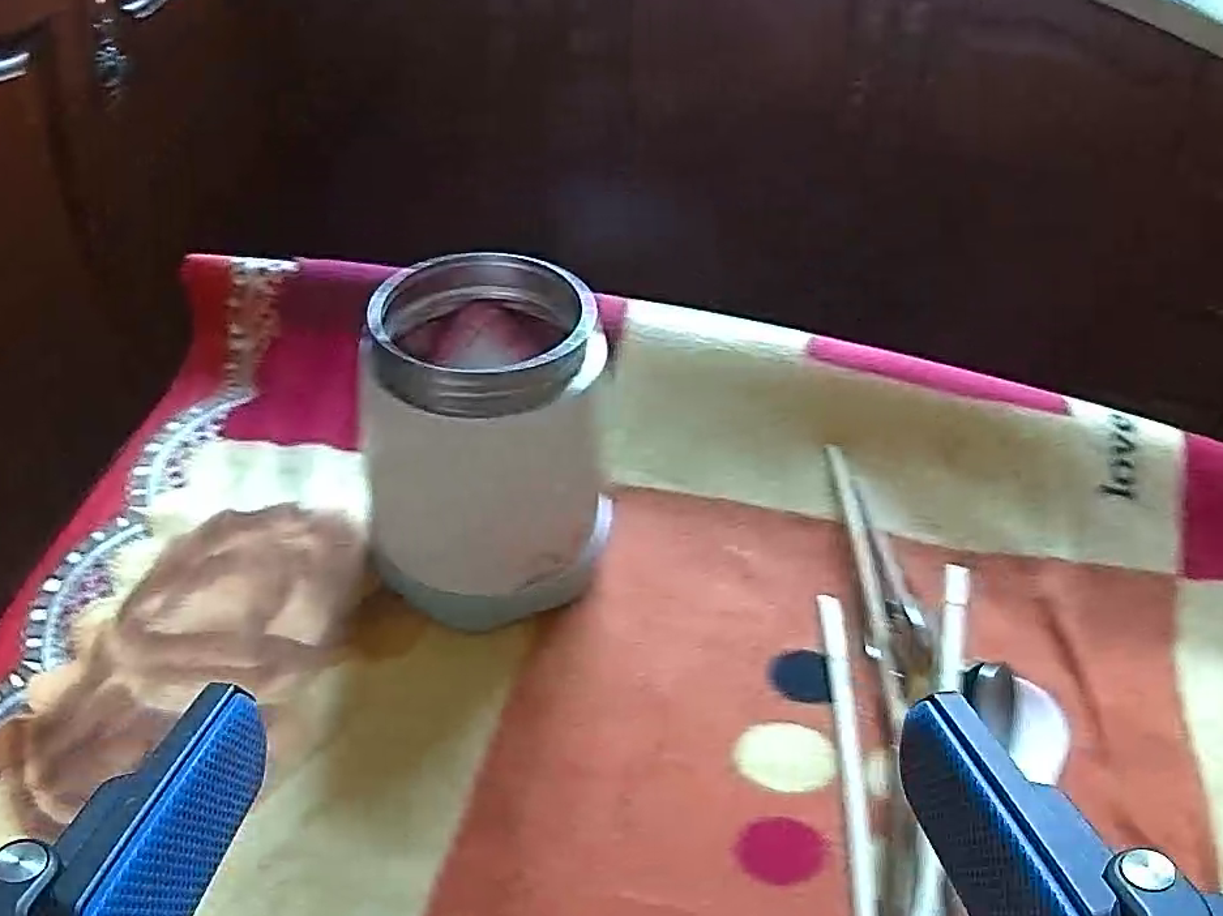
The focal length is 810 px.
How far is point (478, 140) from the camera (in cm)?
103.5
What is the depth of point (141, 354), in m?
0.89
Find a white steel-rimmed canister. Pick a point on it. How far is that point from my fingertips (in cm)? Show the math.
Where the fingertips would meet: at (578, 699), depth ~ 13.1 cm
White steel-rimmed canister: at (482, 444), depth ~ 27.2 cm
Forward = object depth - fingertip depth = 27.2 - 13.1 = 14.1 cm
Right of the fingertips ~ -3.3 cm
Down from the fingertips ~ -5.0 cm
Distance = sqrt(forward**2 + right**2 + down**2) = sqrt(14.1**2 + (-3.3)**2 + (-5.0)**2) = 15.3 cm
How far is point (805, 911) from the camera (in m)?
0.26
